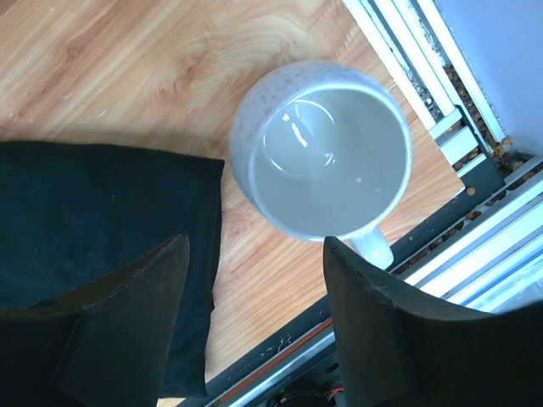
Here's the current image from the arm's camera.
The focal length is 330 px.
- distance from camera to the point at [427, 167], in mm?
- Looks like 253 mm.
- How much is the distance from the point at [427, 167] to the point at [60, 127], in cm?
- The distance is about 26.3 cm.
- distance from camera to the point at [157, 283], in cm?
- It's about 10.7 cm away.
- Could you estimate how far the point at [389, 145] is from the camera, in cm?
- Close to 16.4 cm.
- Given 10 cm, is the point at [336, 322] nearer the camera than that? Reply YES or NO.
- NO.
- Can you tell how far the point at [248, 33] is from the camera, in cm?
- It's 20.7 cm away.
